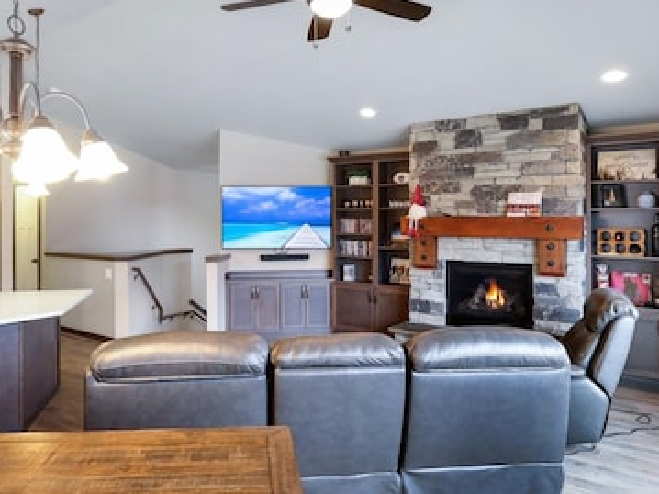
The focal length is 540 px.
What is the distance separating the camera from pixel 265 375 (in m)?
2.25

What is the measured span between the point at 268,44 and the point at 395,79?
1.21m

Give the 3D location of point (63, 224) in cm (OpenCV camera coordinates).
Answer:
(-376, -31, 729)

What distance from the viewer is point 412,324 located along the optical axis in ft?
19.7

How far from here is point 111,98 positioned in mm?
5923

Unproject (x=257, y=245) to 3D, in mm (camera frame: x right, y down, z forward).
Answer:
(-917, -32, 6702)

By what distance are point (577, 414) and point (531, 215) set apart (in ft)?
7.47

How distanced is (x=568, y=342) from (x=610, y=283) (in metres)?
1.95

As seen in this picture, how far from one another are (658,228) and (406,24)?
9.80 ft

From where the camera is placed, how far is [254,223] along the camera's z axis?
667cm

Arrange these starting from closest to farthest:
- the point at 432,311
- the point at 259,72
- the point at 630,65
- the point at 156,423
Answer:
the point at 156,423 < the point at 630,65 < the point at 259,72 < the point at 432,311

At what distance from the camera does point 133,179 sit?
7942 mm

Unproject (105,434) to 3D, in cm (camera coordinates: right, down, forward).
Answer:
(-68, 56, 160)

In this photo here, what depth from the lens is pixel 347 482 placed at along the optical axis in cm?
236

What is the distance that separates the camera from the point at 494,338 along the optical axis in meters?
2.41

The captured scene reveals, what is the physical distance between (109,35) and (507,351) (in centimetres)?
419

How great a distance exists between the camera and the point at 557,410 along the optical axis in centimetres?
246

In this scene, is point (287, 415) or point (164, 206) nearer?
point (287, 415)

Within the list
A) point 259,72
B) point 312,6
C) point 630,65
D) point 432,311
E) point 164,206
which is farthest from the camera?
point 164,206

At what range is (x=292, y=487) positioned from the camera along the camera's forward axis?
1.31m

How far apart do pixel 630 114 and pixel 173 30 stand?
4.15 metres

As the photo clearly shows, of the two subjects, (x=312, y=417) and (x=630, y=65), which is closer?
(x=312, y=417)

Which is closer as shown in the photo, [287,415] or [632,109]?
[287,415]
